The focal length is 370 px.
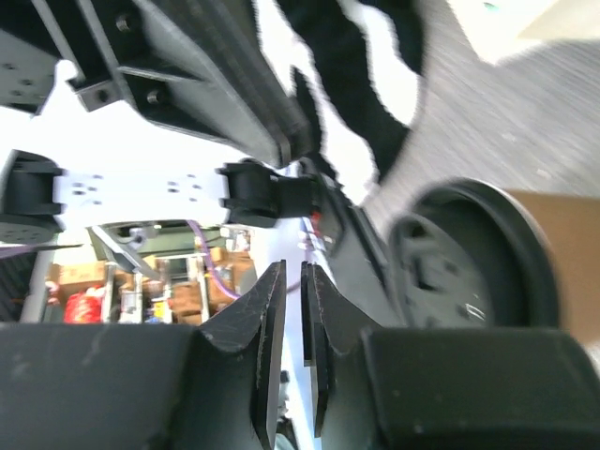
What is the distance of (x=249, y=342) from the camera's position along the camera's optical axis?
0.064 m

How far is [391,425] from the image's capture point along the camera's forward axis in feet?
0.101

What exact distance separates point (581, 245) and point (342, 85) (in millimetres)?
241

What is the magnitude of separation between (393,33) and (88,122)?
22.37 inches

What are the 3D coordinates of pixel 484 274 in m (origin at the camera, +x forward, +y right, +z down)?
(0.126, 0.063, 0.017)

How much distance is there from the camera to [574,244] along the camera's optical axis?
12.8cm

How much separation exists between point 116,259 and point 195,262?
3.532 metres

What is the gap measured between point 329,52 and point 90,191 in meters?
0.320

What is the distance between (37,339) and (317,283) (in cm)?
8.5

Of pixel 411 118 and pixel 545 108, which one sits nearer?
pixel 545 108

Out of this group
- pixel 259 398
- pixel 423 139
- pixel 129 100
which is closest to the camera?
pixel 259 398

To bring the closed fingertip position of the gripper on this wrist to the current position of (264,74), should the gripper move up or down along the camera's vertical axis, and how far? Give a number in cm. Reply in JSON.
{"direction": "up", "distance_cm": 6.9}

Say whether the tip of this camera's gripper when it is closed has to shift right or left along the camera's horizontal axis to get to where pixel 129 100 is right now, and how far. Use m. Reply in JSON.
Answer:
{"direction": "left", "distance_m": 0.072}

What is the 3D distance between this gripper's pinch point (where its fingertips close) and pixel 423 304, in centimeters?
6.2

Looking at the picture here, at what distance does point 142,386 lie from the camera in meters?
0.031

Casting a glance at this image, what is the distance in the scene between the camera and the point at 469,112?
0.872ft

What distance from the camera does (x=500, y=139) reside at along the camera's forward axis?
24.1cm

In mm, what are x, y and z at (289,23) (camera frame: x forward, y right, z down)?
(310, -10, -170)

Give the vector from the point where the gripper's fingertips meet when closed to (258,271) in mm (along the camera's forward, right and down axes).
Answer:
(981, -130, 126)

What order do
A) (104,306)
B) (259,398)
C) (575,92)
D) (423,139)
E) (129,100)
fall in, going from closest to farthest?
(259,398)
(129,100)
(575,92)
(423,139)
(104,306)

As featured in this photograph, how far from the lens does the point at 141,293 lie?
12.986 ft

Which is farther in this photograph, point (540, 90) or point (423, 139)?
point (423, 139)

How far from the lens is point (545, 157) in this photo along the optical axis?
21.2 centimetres

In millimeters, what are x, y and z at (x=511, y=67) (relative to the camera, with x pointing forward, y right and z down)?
(229, 132, -99)

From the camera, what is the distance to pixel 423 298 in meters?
0.164

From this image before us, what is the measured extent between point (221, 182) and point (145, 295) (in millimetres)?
3922

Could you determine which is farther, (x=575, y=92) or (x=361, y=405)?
(x=575, y=92)
